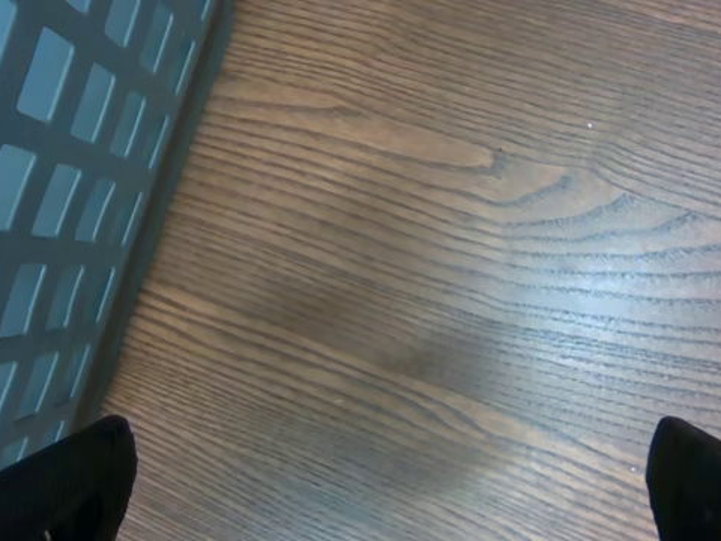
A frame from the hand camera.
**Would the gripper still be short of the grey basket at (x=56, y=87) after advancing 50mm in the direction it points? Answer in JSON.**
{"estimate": true}

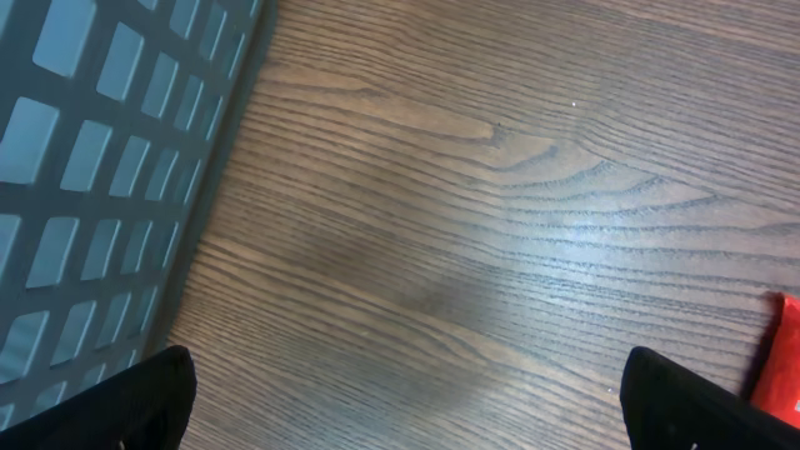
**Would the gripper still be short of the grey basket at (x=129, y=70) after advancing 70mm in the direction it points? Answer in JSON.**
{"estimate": true}

